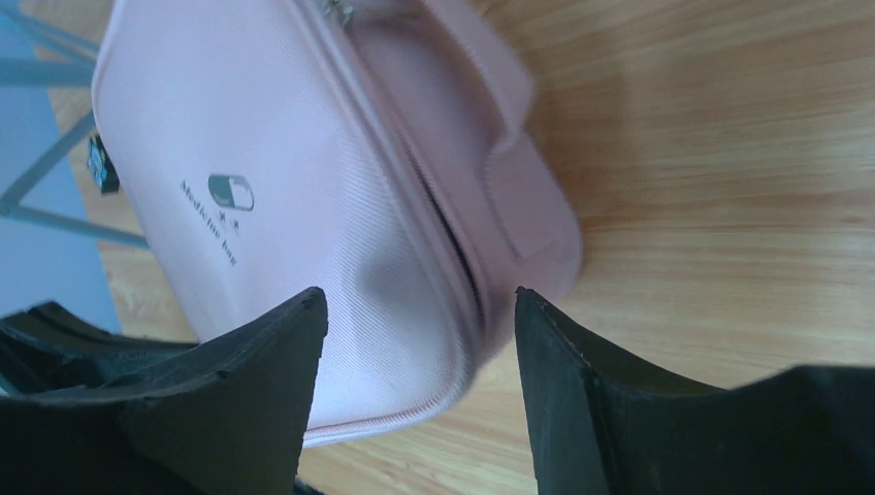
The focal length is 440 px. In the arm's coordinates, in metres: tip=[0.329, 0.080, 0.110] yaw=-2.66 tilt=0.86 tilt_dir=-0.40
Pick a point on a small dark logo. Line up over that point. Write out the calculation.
Small dark logo: pixel (232, 195)
Spot straight below the gripper: (415, 298)
Gap right in the image ≈ -0.097 m
Gap up in the image ≈ 0.028 m
Image right, in the arm's axes = (cos(yaw), sin(yaw)) = (cos(-2.66), sin(-2.66)) = (-0.886, -0.463)
Image up, in the arm's axes = (-sin(yaw), cos(yaw)) = (0.463, -0.886)
Move = gap right · image right + gap up · image up = -0.097 · (-0.886, -0.463) + 0.028 · (0.463, -0.886) = (0.099, 0.020) m
New position = tip + move = (0.329, 0.080) + (0.099, 0.020) = (0.428, 0.100) m
Distance to move = √(0.099² + 0.020²) = 0.101 m
Lined up to begin with (within 0.02 m)? 0.101 ≥ 0.02, so no
